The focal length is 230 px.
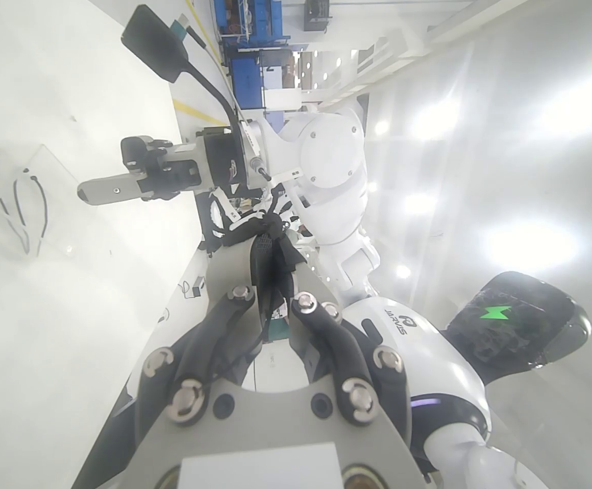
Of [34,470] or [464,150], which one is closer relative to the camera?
[34,470]

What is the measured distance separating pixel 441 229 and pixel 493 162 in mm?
1289

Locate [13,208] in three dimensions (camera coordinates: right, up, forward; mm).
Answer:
(-311, 40, 225)

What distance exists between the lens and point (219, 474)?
49 millimetres

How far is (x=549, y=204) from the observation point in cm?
326.1

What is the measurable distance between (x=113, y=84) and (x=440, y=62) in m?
5.604

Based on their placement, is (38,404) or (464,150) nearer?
(38,404)

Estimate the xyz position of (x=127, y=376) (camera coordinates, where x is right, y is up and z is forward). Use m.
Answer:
(-0.308, -0.239, 0.391)

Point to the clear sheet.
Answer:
(51, 165)

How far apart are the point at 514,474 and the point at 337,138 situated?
0.482 m

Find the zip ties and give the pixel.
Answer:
(19, 208)

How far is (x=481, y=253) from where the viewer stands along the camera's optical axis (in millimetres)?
3998

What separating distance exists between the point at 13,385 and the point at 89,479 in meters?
0.489

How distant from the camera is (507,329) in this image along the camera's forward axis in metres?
0.511

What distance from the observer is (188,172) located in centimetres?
22.6

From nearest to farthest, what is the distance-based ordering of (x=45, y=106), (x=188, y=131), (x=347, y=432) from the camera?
1. (x=347, y=432)
2. (x=45, y=106)
3. (x=188, y=131)

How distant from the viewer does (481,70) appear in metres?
3.723

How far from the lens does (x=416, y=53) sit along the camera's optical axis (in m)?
4.408

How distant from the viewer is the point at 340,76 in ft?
19.298
